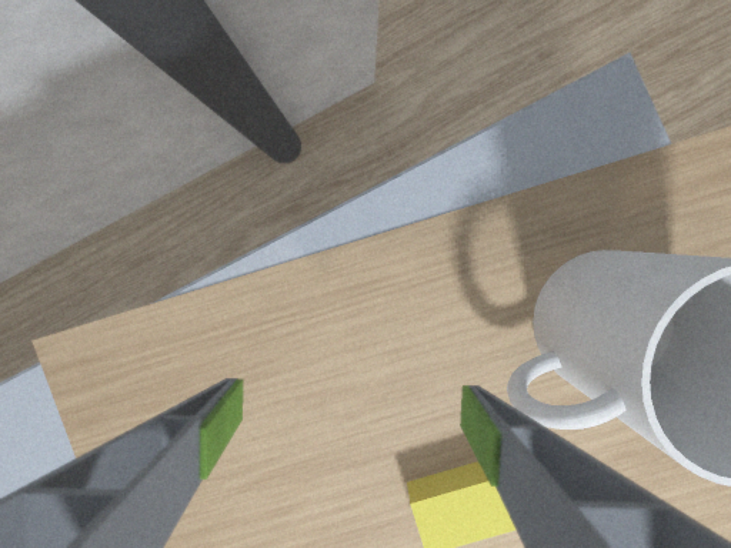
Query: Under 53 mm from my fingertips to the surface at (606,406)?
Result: no
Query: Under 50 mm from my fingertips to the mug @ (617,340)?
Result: no
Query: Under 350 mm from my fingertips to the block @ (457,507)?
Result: yes
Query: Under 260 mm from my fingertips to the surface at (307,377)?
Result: yes
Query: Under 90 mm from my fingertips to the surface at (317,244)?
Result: no
